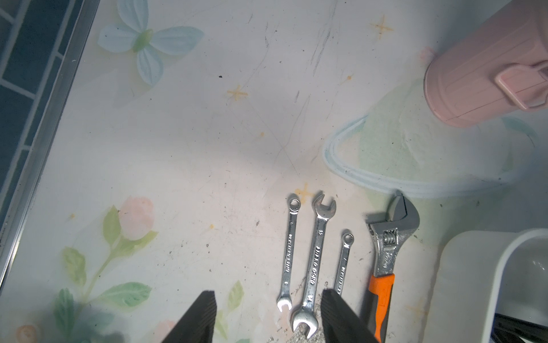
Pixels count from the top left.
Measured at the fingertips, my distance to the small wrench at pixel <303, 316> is 6.2 in.
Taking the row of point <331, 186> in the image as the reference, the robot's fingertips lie below it.
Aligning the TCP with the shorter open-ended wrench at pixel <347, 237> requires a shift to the right.
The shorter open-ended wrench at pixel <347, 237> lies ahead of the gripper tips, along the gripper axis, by 4.4 in.
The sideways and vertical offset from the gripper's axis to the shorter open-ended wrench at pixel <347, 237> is 3.6 in right and 2.8 in down.
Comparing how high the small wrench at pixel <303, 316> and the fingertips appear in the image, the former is lower.
